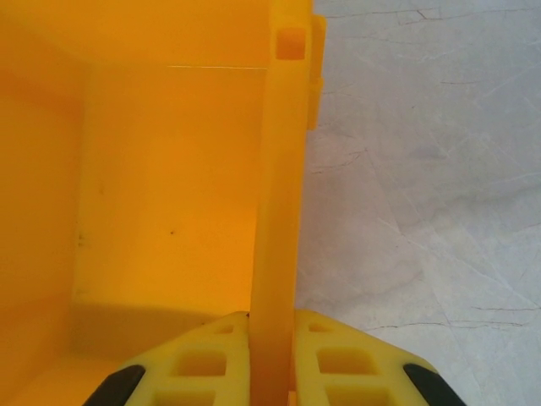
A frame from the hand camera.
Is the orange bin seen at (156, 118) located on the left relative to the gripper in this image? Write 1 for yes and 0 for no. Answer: 1
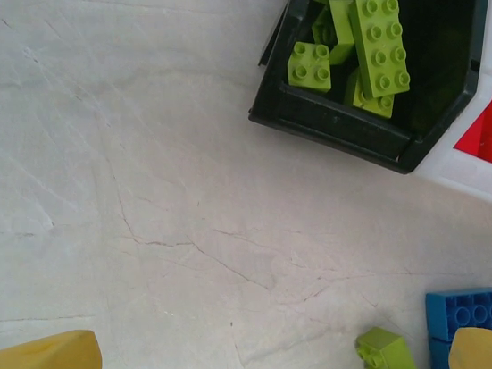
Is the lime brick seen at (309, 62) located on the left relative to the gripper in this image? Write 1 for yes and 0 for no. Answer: 0
